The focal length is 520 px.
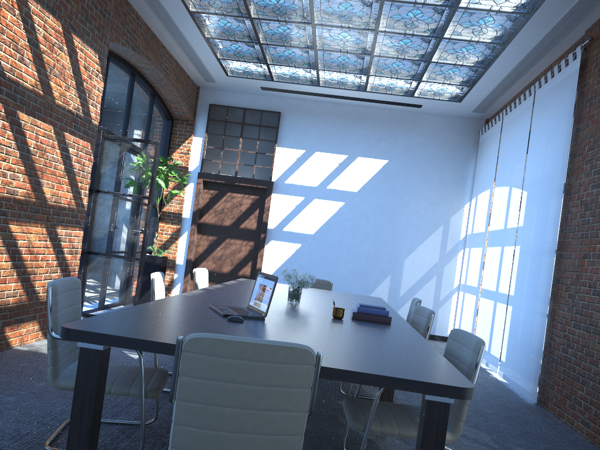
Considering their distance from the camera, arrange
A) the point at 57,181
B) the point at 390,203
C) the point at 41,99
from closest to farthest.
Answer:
the point at 41,99 < the point at 57,181 < the point at 390,203

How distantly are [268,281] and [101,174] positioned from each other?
4.53m

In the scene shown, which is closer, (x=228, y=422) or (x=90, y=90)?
(x=228, y=422)

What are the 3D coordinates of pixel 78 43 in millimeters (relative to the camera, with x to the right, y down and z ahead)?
(-2259, -2063, 5302)

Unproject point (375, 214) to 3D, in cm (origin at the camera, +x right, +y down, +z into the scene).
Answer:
(135, -56, 934)

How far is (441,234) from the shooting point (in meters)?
9.25

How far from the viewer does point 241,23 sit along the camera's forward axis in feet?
21.6

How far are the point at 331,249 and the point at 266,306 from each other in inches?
242

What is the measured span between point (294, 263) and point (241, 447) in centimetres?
745

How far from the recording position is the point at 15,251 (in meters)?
4.71

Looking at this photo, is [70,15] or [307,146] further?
[307,146]

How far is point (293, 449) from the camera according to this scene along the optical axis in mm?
2029

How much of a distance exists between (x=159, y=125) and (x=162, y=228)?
1.85m

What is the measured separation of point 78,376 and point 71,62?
3.99 meters

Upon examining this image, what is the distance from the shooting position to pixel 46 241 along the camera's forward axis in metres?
5.20

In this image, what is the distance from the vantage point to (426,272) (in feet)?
30.4

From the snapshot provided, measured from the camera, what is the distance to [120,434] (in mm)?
3203

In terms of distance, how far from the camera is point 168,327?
8.38 feet

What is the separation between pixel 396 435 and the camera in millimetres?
2806

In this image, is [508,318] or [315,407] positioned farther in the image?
[508,318]

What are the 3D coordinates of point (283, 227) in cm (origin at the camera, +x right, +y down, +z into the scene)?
(-30, -34, 945)

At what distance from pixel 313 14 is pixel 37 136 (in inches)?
131

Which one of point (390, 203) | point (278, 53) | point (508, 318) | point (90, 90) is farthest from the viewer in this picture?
point (390, 203)
